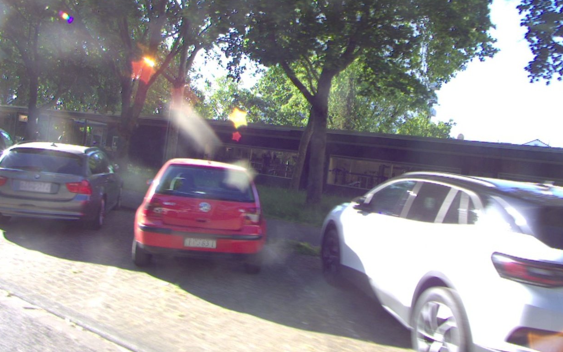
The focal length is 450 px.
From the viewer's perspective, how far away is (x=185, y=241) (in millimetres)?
5479

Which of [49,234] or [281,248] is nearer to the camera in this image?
[49,234]

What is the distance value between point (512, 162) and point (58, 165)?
69.5 feet

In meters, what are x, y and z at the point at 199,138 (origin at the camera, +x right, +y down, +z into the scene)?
(-5.83, -2.60, 32.42)

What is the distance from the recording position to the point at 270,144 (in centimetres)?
2947

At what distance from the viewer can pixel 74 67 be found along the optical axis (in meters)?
28.2

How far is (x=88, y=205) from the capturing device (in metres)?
7.49

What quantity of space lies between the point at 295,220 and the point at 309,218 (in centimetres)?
43

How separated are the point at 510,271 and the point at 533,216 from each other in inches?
16.0

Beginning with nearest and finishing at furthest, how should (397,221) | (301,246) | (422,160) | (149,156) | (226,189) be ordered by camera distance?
1. (397,221)
2. (226,189)
3. (301,246)
4. (422,160)
5. (149,156)

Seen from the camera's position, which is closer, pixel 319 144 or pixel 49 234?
pixel 49 234

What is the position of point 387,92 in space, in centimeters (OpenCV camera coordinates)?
(334, -254, 1412)

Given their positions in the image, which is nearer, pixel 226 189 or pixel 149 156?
pixel 226 189

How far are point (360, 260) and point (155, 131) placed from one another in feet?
104

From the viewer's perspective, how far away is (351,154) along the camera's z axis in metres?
26.7

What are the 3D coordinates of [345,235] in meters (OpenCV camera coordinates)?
(0.80, 0.71, 5.59)

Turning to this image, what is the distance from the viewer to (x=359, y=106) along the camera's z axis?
45.5 m

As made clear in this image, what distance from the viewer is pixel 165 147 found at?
28990 mm

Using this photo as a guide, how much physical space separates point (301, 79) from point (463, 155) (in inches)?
521

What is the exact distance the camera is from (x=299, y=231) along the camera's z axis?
10.2 metres

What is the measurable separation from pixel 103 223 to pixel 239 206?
4483mm

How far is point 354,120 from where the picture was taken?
5095 cm

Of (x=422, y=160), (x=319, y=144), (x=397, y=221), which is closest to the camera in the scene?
(x=397, y=221)
